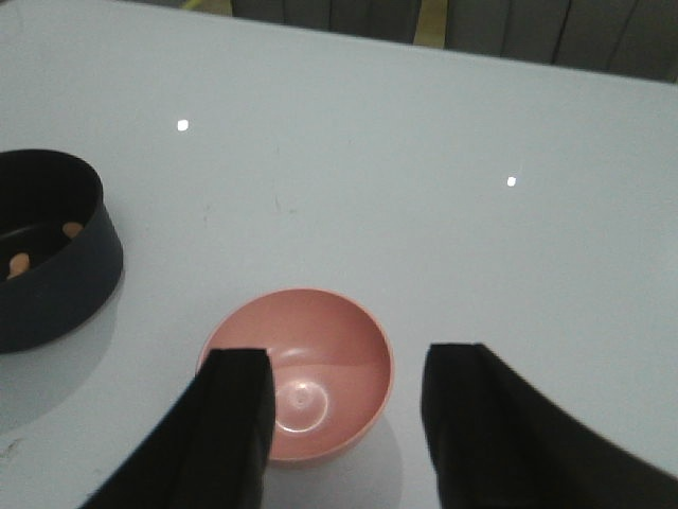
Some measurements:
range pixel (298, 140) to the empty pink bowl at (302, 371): 334 mm
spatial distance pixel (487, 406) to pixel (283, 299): 315 mm
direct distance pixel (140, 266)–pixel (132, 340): 85 mm
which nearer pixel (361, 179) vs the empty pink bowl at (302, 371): the empty pink bowl at (302, 371)
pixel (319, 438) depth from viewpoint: 364 mm
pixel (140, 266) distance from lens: 500 mm
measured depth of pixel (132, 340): 441 mm
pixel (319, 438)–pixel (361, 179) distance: 313 mm
